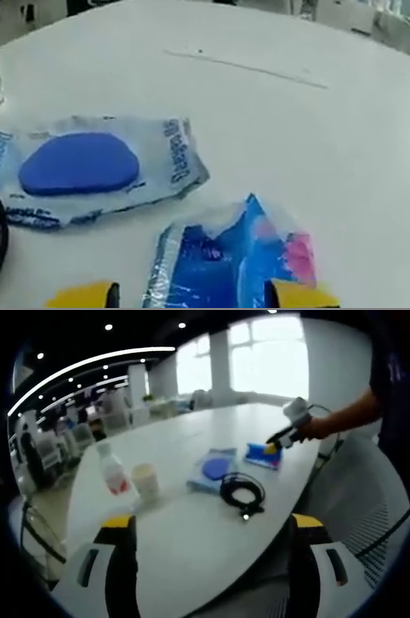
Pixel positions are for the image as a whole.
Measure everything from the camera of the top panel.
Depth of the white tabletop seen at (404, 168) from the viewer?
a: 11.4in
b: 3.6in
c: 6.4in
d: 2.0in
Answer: a
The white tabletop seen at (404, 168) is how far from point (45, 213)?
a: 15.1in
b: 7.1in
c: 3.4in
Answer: a
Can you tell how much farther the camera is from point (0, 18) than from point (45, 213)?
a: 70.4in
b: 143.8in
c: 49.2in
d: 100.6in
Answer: b
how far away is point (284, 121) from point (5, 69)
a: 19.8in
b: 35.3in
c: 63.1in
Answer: a
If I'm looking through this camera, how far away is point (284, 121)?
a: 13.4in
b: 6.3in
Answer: a
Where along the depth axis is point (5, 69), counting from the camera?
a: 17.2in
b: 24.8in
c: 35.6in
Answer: a
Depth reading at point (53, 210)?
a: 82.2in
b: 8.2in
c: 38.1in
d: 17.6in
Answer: b
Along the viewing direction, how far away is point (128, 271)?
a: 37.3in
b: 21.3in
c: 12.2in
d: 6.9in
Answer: d
